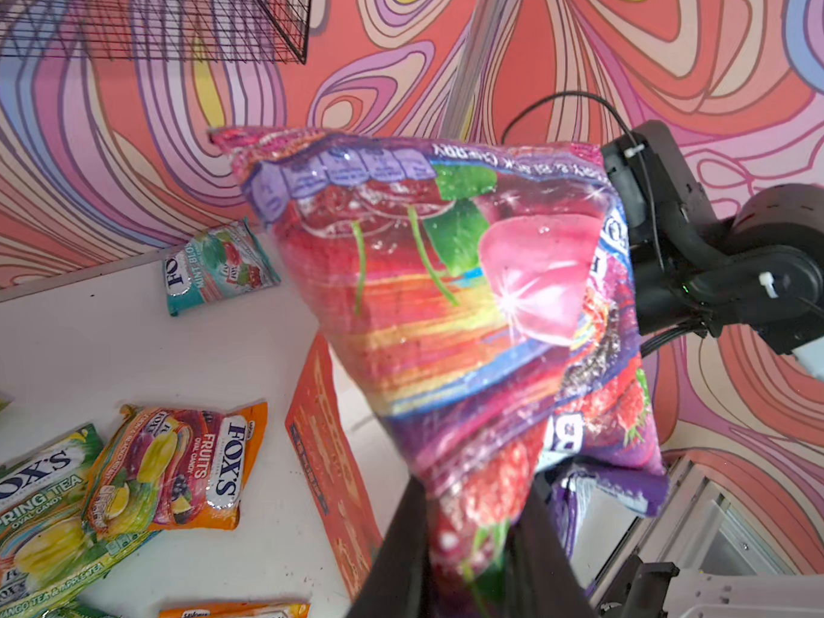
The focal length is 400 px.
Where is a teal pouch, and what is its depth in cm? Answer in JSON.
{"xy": [219, 265], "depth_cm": 61.4}
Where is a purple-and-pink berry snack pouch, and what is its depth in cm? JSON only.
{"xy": [456, 304], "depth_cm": 7.6}
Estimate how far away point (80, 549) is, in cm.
38.4
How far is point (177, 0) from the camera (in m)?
0.483
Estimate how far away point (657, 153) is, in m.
0.242
